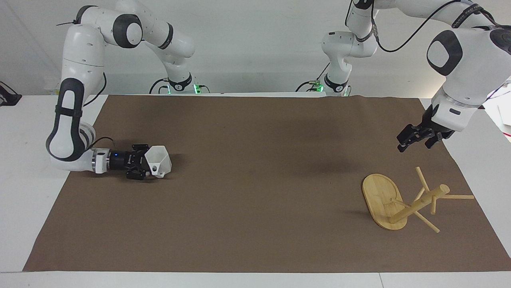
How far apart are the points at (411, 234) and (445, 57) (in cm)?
61.0
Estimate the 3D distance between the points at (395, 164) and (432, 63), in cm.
54.9
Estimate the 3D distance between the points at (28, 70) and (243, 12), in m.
1.602
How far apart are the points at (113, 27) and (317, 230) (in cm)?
94.1
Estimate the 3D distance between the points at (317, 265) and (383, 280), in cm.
20.8
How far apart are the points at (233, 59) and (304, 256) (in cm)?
141.2
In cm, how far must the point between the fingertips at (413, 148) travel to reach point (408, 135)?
10.8
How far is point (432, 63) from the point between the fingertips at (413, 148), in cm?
25.9
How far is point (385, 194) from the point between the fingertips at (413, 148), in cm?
27.4
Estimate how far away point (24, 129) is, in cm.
109.0
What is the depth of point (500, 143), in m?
1.119
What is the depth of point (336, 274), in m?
0.781
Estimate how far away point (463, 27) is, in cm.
54.2
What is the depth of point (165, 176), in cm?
96.5
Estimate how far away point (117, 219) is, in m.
0.874
